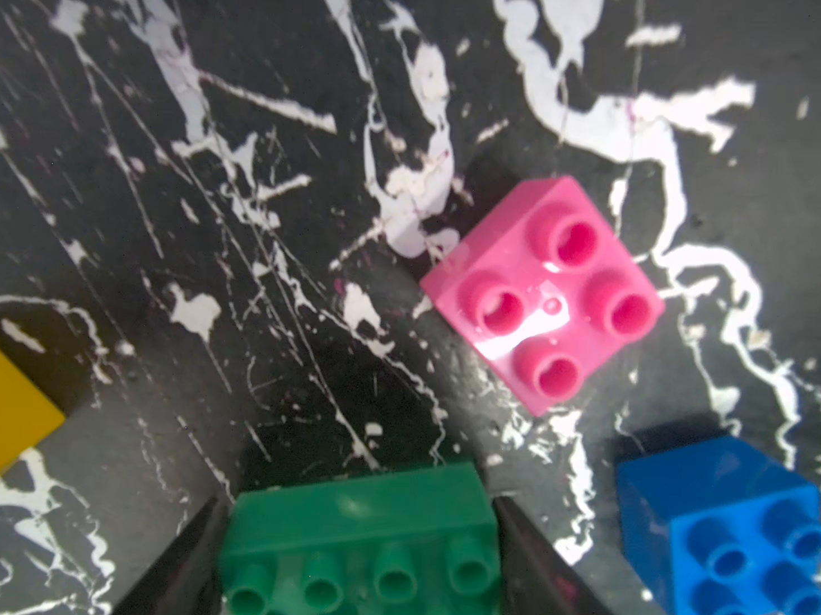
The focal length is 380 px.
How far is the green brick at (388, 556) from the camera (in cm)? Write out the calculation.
Real size ≈ 6.1 cm
Edge pixels: (220, 556), (498, 556)
Size in pixels = 498 - 220 = 278 px
Depth = focal length × real size / size in pixels = 380 × 6.1 / 278 = 8.3 cm
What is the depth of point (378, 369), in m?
0.094
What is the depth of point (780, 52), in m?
0.078
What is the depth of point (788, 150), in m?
0.082
